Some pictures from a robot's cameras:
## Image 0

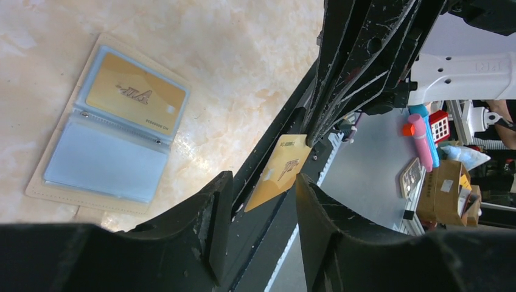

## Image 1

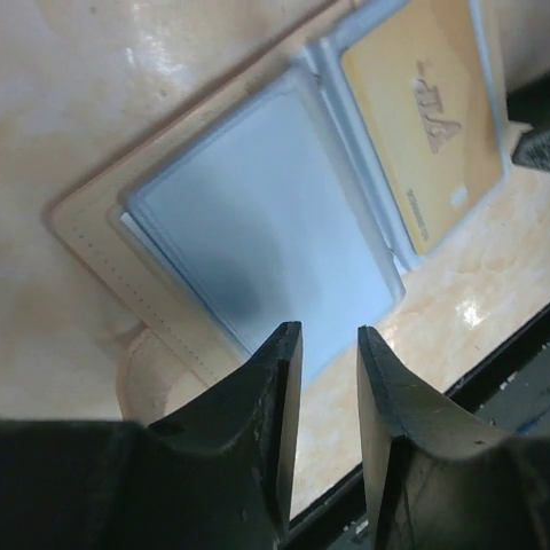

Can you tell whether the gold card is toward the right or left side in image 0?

left

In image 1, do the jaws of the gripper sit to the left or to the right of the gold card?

left

